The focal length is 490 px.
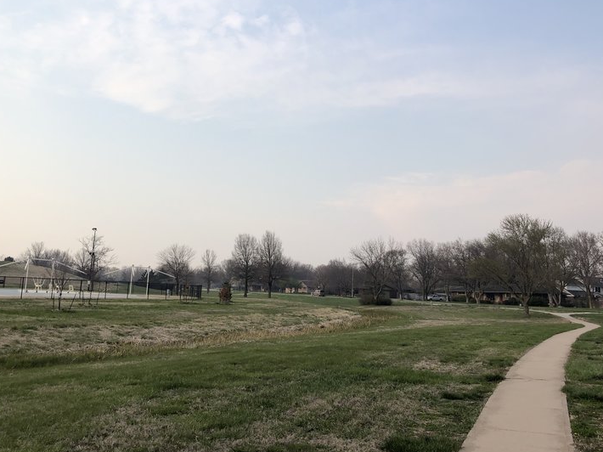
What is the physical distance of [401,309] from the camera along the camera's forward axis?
5661 centimetres

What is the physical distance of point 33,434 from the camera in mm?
6260

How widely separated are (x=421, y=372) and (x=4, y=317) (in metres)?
22.4

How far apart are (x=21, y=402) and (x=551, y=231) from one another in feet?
173

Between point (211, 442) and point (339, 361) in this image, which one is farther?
point (339, 361)

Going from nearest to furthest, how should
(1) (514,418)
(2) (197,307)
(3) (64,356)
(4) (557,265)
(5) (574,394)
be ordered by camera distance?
1. (1) (514,418)
2. (5) (574,394)
3. (3) (64,356)
4. (2) (197,307)
5. (4) (557,265)

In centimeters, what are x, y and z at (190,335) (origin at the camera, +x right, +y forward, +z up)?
(-587, 2609, -578)

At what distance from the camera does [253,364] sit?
12202mm

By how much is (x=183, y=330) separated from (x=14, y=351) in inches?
401

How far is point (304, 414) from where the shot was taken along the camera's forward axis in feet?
24.2

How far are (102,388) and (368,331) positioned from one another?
1627cm

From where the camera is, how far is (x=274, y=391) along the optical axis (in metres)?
9.04

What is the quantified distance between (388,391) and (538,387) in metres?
3.07

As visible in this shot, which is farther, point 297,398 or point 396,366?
point 396,366

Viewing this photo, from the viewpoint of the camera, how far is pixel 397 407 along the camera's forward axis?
26.1 feet

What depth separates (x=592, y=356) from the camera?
14583 millimetres

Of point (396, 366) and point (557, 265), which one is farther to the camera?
point (557, 265)

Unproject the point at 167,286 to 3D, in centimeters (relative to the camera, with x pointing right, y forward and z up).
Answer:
(-2023, 7441, -920)

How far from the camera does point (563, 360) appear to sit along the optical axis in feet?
44.7

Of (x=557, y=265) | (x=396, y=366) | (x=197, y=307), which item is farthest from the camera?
(x=557, y=265)

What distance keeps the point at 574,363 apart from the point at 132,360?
12864 millimetres

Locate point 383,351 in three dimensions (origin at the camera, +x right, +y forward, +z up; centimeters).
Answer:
(253, 1519, -386)

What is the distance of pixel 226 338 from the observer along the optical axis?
2353 centimetres
